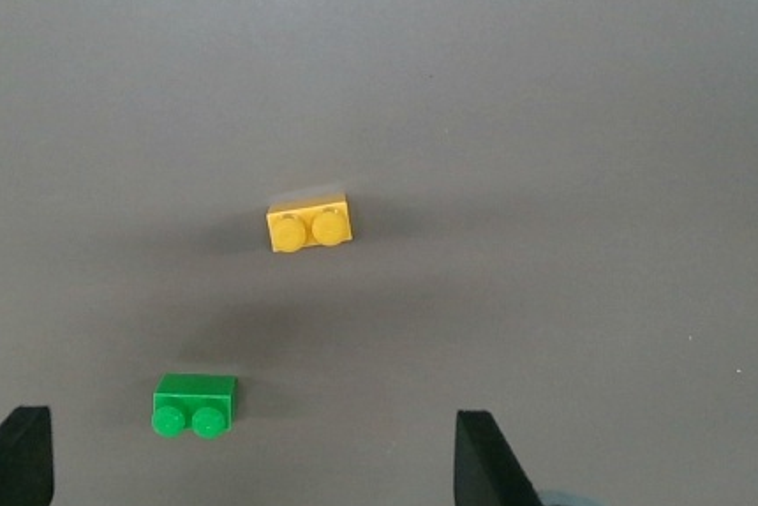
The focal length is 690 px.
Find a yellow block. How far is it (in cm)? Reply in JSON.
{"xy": [316, 221], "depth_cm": 51.2}
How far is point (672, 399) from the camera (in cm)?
58.4
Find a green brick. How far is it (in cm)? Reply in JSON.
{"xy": [191, 401], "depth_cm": 54.8}
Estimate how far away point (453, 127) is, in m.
0.552
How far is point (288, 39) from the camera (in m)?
0.543
